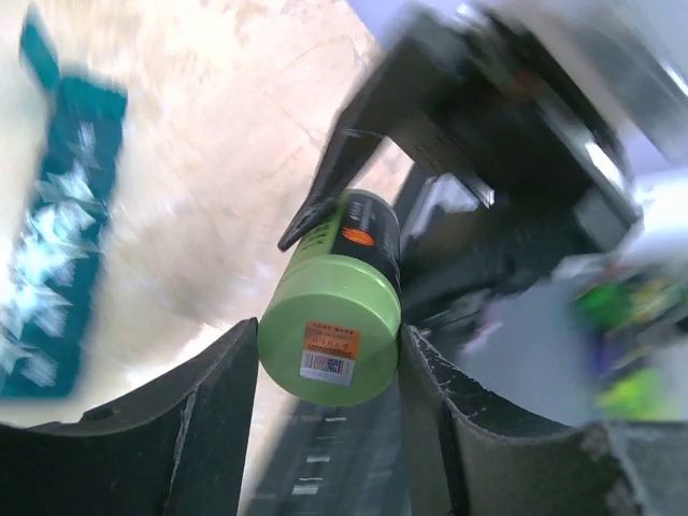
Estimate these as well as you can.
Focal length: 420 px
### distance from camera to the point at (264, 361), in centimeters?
14.6 cm, roughly.

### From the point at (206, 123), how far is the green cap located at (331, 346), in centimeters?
Approximately 27.4 cm.

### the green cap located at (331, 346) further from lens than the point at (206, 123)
no

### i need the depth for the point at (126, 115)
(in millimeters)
I'd say 301 mm.

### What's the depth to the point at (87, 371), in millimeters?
Somewhere near 245 mm.

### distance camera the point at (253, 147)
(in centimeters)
Somewhere near 37.0 cm.

